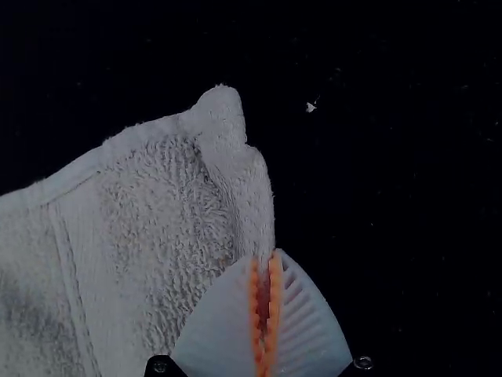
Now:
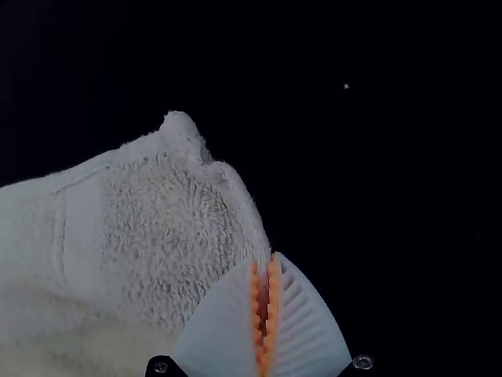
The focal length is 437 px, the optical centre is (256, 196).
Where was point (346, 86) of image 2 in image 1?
[311, 105]
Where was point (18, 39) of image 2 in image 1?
out of view
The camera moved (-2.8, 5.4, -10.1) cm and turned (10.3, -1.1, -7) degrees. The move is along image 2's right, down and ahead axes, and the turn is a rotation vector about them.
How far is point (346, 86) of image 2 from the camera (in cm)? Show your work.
Same point in image 1: (311, 105)
Lens distortion: too large to triangulate
Estimated depth ≈ 21.1 cm
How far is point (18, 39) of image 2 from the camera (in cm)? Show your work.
Same point in image 1: out of view, so can't triangulate
Estimated depth ≈ 35.9 cm
